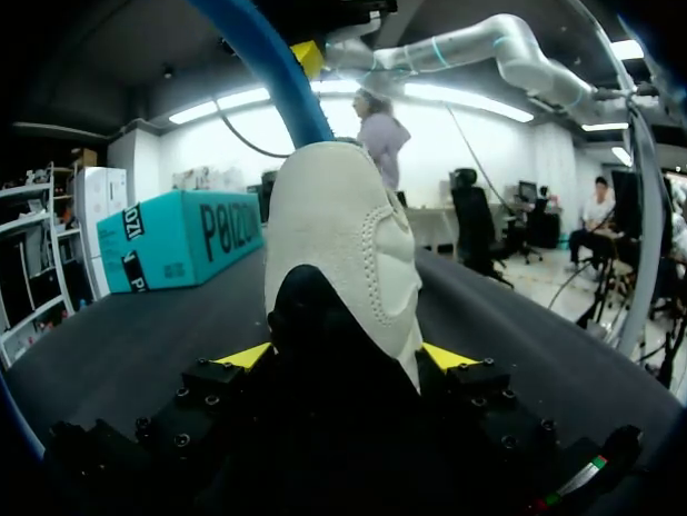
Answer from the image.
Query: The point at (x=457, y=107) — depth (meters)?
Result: ~2.959 m
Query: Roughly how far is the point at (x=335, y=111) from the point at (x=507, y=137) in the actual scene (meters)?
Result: ~3.125 m
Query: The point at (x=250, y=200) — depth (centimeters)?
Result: ~61.7 cm
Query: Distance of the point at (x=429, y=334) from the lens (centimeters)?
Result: ~15.6 cm
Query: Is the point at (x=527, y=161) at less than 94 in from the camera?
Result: No
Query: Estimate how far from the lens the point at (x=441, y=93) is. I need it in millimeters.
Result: ~2602 mm
